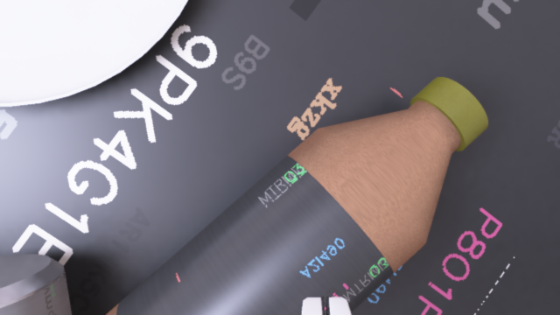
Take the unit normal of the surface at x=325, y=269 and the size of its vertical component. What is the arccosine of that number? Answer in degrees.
About 2°.
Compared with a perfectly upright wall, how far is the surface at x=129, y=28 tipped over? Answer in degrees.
About 68°.
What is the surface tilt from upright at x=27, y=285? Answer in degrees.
About 17°.
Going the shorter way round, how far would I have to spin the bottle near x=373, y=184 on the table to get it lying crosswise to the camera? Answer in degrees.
About 41°.
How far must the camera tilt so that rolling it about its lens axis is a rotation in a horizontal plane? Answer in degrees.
About 9°.
